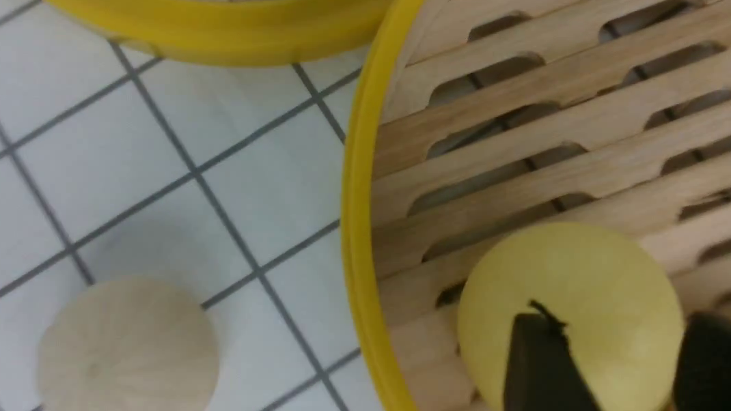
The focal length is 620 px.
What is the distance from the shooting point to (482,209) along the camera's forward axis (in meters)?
0.168

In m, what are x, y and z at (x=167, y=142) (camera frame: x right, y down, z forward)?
(-0.064, -0.020, 0.200)

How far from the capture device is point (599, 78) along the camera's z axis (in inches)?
6.82

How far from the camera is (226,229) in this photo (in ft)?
0.647

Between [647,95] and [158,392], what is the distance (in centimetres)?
17.0

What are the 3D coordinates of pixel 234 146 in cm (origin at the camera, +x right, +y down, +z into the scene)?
(-4.2, -1.9, 20.0)

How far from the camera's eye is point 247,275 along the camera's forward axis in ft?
0.643

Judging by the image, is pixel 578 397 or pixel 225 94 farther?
pixel 225 94

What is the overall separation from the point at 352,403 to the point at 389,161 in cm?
7.8

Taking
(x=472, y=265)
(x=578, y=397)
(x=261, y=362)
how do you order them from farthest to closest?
(x=261, y=362) > (x=472, y=265) > (x=578, y=397)

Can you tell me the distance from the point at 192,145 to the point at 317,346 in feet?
0.248

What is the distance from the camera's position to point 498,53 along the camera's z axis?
0.172 meters

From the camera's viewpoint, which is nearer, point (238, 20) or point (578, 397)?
point (578, 397)

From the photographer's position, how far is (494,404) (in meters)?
0.139

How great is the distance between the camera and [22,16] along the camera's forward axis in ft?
0.673

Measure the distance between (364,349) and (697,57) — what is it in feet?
0.429

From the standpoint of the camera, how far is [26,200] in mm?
199

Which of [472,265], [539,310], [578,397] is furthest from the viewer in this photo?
[472,265]

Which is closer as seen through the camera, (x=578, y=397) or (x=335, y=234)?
(x=578, y=397)

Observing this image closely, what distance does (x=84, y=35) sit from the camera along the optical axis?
204mm

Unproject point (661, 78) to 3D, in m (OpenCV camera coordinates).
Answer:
(0.084, -0.036, 0.174)

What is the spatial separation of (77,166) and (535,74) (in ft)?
0.474
